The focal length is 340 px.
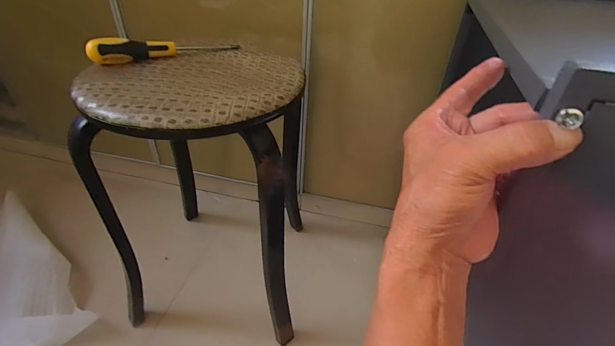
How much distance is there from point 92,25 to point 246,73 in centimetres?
119.4

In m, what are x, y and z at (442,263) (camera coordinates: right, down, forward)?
(0.082, 0.055, 0.203)

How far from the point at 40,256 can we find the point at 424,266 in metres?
0.845

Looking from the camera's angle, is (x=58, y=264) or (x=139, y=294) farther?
(x=58, y=264)

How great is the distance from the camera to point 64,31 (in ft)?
3.829

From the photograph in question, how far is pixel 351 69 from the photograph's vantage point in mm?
1040

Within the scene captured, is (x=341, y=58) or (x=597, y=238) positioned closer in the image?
(x=597, y=238)

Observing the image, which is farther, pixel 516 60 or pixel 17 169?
pixel 17 169

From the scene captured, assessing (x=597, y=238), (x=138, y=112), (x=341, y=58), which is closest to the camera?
(x=138, y=112)

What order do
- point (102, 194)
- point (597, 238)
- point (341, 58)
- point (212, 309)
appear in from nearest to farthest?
point (597, 238) < point (102, 194) < point (212, 309) < point (341, 58)

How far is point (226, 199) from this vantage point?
855 mm

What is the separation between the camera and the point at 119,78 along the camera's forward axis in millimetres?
418

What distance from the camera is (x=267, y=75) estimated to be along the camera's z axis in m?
0.454

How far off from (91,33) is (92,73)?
1086 millimetres

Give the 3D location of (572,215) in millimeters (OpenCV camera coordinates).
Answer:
(326, 52, 412)

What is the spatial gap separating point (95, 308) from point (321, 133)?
70.6cm

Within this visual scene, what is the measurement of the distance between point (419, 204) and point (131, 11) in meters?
0.738

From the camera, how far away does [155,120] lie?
35.6 centimetres

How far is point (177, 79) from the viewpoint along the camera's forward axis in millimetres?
425

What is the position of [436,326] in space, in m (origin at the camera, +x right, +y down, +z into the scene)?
(0.075, 0.089, 0.194)

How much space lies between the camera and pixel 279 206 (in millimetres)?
455

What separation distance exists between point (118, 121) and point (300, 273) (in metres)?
0.603

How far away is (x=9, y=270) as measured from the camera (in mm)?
703
